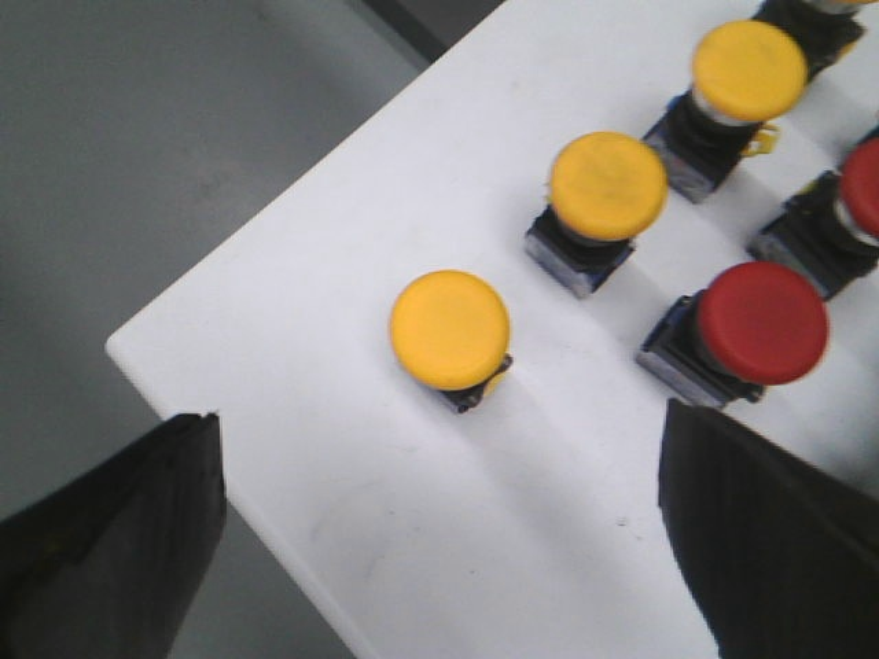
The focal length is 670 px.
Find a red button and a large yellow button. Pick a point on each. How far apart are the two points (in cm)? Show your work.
Red button: at (761, 316), depth ~ 20.7 cm
Large yellow button: at (609, 188), depth ~ 21.9 cm
Gap across the image ~ 6.0 cm
Depth gap = 21.9 - 20.7 = 1.2 cm
Distance = sqrt(gap across the image**2 + depth gap**2) = sqrt(6.0**2 + 1.2**2) = 6.1 cm
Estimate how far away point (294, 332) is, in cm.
28.6
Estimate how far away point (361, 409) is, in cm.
27.7
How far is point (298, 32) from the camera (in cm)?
119.7
